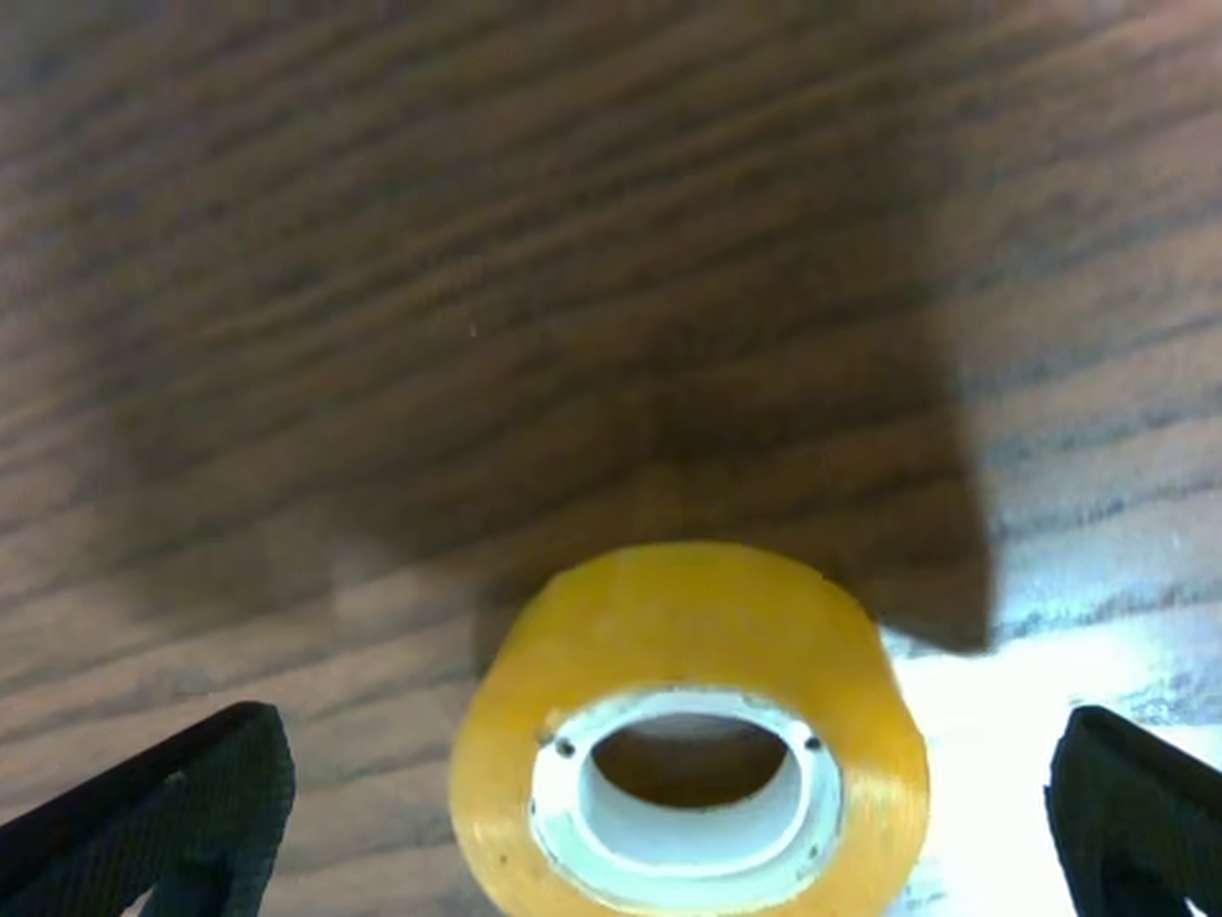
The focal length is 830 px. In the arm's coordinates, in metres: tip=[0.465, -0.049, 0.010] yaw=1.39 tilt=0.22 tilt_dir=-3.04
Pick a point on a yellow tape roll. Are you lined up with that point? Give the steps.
Yellow tape roll: pixel (688, 762)
Where the gripper would land: (656, 749)
Offset right in the image ≈ 0.004 m
Offset up in the image ≈ -0.012 m
Image right, in the arm's axes = (cos(yaw), sin(yaw)) = (cos(1.39), sin(1.39)) = (0.180, 0.984)
Image up, in the arm's axes = (-sin(yaw), cos(yaw)) = (-0.984, 0.180)
Move = offset right × image right + offset up × image up = 0.004 × (0.180, 0.984) + (-0.012) × (-0.984, 0.180) = (0.013, 0.002) m
Goal = tip + move = (0.465, -0.049) + (0.013, 0.002) = (0.478, -0.047) m
Length of the move = √(0.013² + 0.002²) = 0.013 m
Lined up (within 0.02 m)? 0.013 < 0.02, so yes
